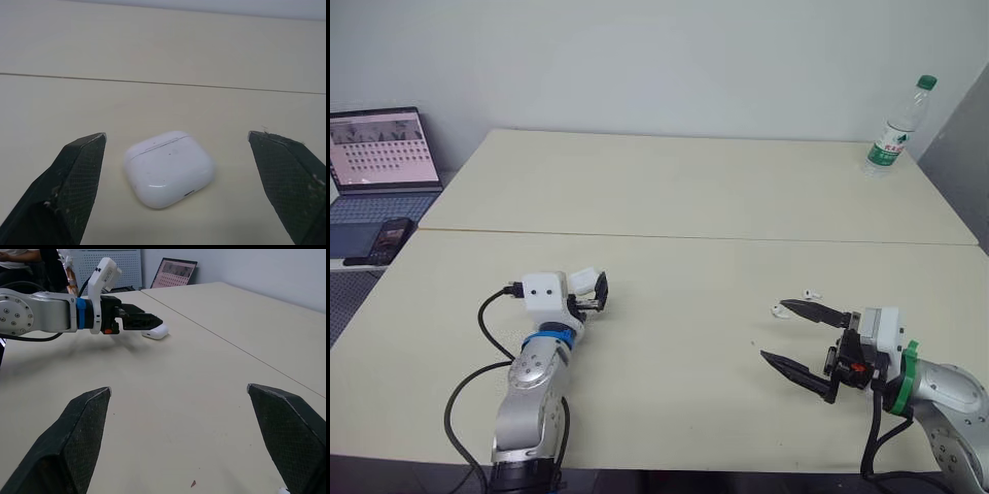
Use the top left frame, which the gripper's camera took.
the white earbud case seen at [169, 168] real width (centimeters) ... 6
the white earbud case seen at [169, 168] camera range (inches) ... 5
